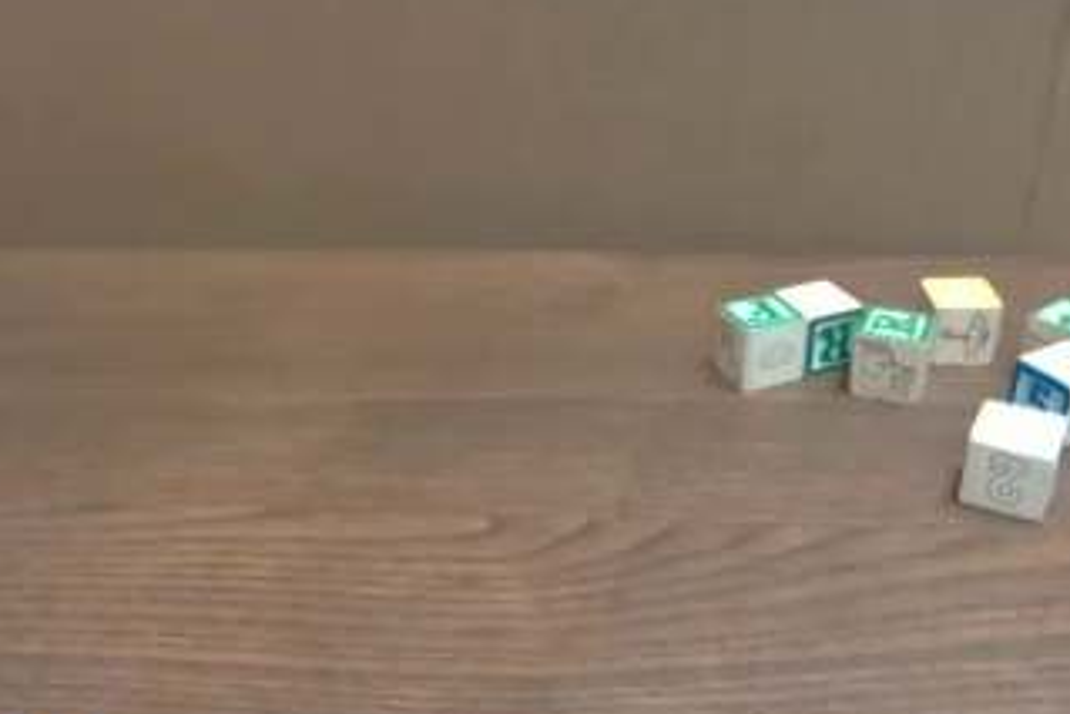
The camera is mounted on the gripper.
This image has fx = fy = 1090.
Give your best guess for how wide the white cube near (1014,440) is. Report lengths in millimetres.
Approximately 29 millimetres.
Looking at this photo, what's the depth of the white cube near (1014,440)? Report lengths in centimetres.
About 38 centimetres from the camera.
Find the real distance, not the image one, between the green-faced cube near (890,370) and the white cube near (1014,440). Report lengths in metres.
Around 0.09 metres.
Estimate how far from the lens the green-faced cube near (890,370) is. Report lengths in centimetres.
Somewhere near 46 centimetres.
